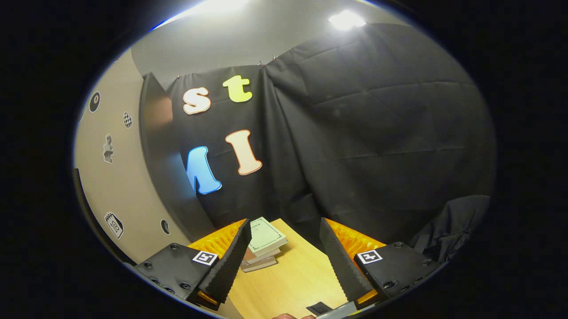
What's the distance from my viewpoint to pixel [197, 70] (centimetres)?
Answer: 68.5 cm
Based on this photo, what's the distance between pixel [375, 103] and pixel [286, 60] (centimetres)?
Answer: 70.4 cm
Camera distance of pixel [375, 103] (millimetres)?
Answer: 509 mm
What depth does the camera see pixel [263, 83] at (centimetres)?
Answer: 93.3 cm
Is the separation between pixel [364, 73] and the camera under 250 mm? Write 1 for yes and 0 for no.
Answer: 0
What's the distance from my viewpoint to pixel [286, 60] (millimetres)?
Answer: 764 mm
